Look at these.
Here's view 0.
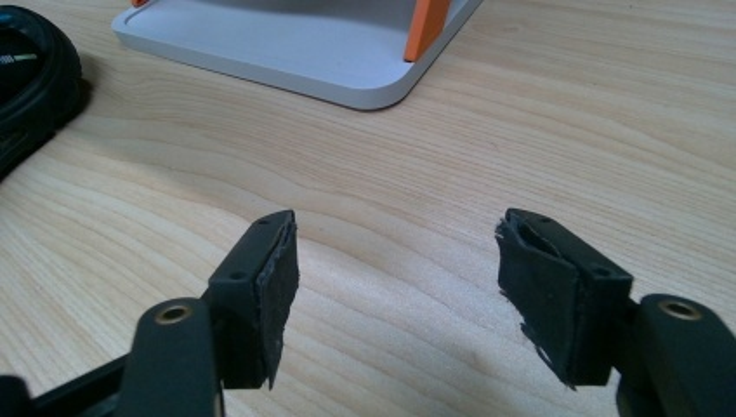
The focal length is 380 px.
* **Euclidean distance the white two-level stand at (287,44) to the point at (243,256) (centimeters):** 19.3
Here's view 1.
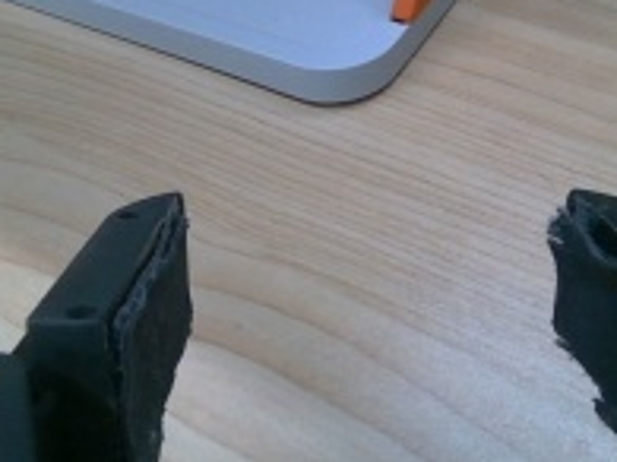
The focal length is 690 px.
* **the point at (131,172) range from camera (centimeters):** 19.6
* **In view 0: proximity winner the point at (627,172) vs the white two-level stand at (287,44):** point at (627,172)
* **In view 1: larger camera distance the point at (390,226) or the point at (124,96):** point at (124,96)
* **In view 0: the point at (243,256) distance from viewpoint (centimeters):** 7.4
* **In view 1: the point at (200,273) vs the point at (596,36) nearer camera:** point at (200,273)
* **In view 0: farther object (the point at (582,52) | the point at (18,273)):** point at (582,52)
